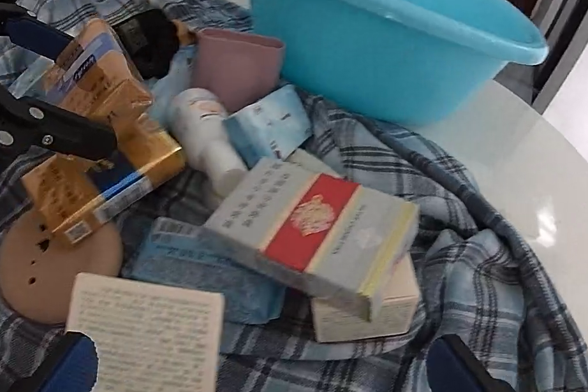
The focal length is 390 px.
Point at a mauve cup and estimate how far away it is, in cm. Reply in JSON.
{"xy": [237, 66], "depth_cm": 27.2}
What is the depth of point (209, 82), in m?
0.279
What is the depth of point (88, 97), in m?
0.174
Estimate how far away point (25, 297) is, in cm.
18.7
